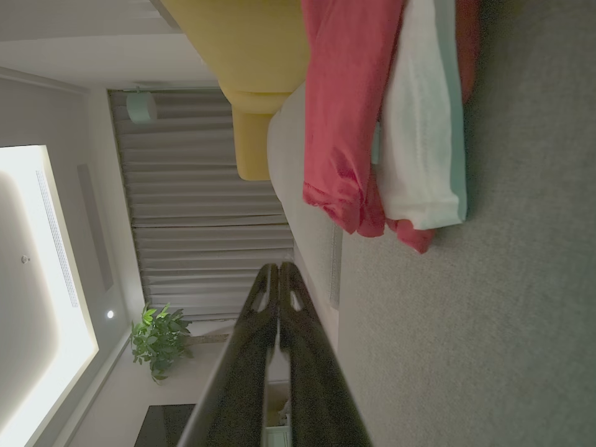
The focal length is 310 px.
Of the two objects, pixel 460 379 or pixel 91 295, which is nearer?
pixel 460 379

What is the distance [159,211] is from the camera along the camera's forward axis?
369.5cm

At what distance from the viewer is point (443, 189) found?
17.4 cm

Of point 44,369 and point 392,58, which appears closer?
point 392,58

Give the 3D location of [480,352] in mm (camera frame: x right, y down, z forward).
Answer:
(102, 72, 171)

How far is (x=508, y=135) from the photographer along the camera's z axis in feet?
0.515

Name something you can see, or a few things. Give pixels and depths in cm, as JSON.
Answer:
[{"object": "garment", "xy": [374, 112], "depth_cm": 19.0}]

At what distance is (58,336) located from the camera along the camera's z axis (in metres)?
2.533

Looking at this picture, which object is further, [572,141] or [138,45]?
[138,45]

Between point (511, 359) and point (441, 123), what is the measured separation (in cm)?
12.3

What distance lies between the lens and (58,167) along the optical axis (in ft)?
9.095

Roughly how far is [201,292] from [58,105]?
2606 millimetres

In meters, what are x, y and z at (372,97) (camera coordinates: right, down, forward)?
(0.043, -0.074, 0.188)

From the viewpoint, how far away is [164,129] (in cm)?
347.3

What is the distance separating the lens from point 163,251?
383.2cm

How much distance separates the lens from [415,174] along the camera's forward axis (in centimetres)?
18.7

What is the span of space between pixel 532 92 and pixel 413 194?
0.237 ft

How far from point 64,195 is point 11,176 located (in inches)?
28.46
